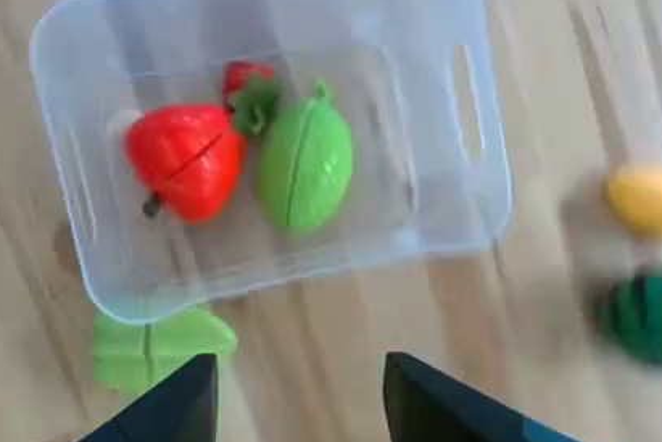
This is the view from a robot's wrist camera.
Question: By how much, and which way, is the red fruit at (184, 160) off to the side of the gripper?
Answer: left by 45 mm

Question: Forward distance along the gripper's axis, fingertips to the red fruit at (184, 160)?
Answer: 167 mm

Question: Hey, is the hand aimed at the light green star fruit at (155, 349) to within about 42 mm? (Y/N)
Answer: N

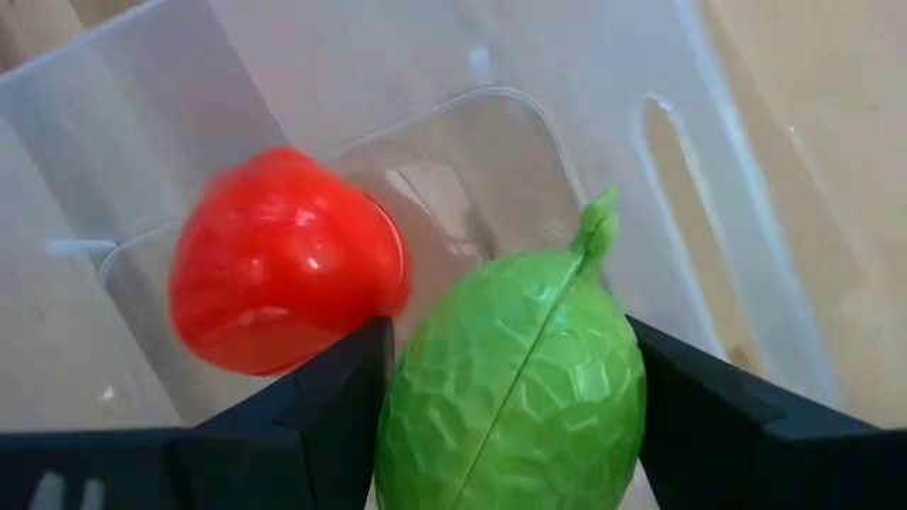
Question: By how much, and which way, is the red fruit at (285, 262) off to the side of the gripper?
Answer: left by 51 mm

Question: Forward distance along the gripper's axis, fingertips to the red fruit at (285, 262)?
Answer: 5 mm

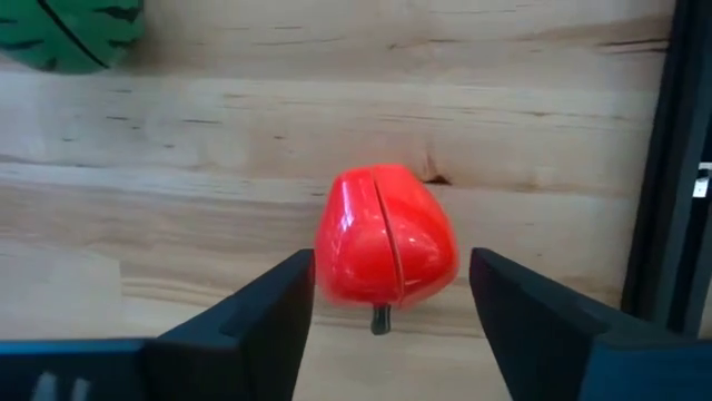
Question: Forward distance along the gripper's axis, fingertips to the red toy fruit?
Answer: 11 mm

